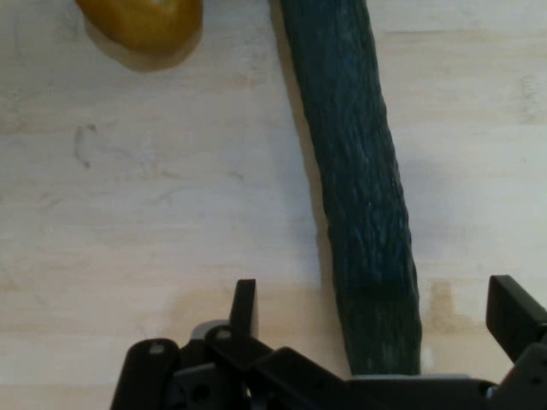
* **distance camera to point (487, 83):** 238 mm
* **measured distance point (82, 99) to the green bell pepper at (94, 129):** not in view
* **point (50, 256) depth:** 239 mm
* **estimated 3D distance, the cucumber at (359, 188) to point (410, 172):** 41 mm
